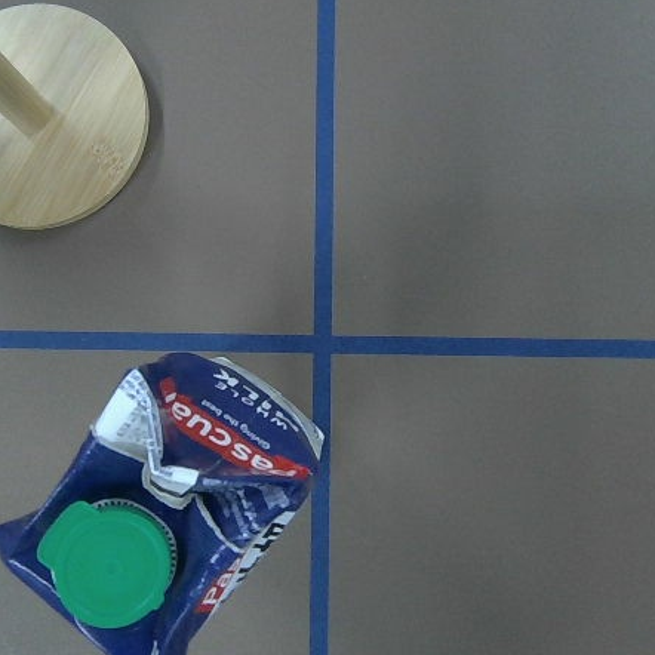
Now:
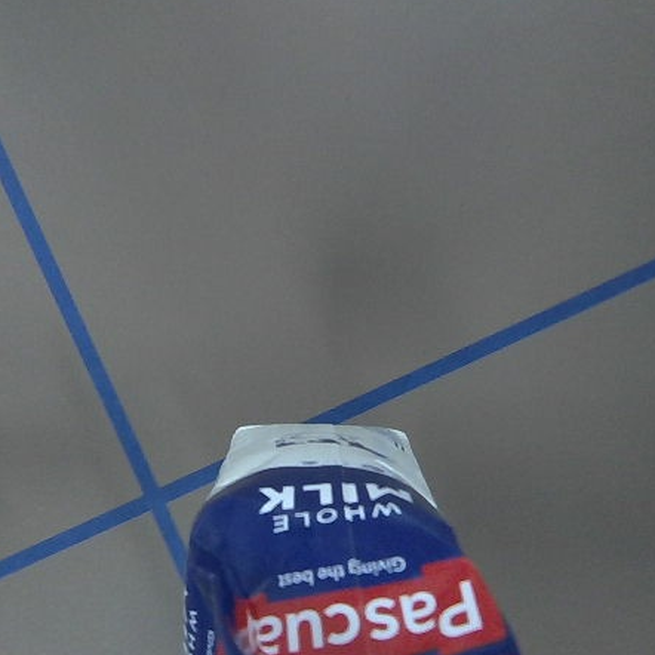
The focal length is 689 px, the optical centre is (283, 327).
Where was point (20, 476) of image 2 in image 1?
[206, 256]
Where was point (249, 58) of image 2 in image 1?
out of view
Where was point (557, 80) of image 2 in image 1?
out of view
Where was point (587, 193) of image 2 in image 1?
out of view
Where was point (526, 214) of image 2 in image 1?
out of view
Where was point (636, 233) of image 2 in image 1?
out of view
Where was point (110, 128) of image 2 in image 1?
out of view
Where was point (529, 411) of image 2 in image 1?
out of view
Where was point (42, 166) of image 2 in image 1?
out of view
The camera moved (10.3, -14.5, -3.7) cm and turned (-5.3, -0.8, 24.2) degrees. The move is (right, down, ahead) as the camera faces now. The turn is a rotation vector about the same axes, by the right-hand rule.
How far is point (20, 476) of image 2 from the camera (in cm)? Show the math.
Same point in image 1: (206, 256)
Lens distortion: small
Without the rotation = (206, 256) rotated by (5.3, 0.8, -24.2) degrees = (179, 229)
Disparity in y = 229 − 476 = -247 px
Pixels from centre = 229 − 327 = -98 px
Depth = (focal length × move down − pixels from centre × move ahead) ÷ disparity = (689 × (-14.5) − (-98) × (-3.7)) ÷ (-247) = (-9990.5 − 362.6) ÷ (-247) = -10353.1 ÷ (-247) = 41.9 cm
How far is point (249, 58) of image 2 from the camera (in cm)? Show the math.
Same point in image 1: out of view, so can't triangulate
Depth ≈ 41.4 cm
